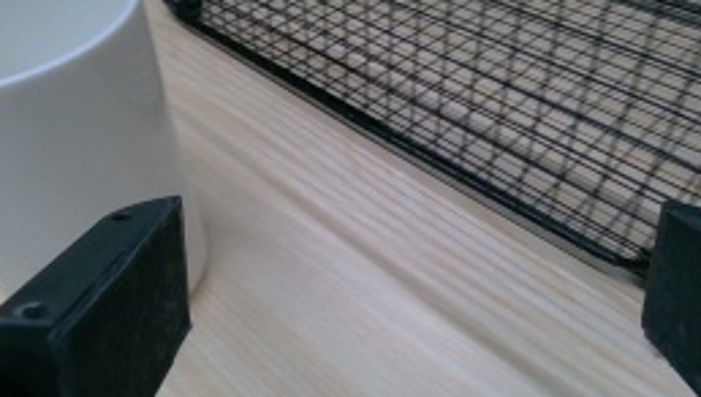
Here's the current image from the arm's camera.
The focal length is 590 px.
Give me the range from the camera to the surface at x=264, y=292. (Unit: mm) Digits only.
209
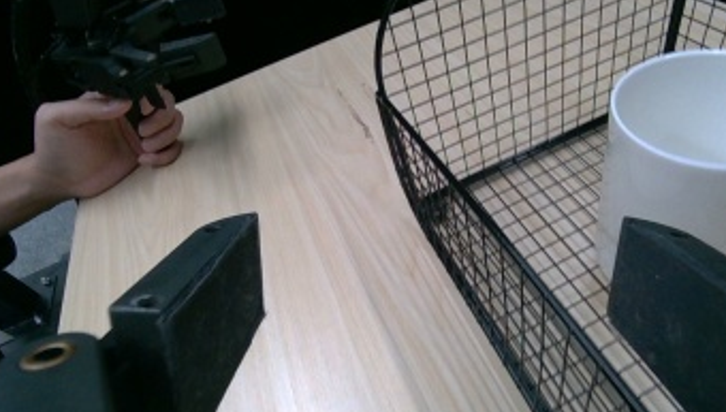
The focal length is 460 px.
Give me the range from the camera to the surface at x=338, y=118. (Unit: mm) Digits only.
424
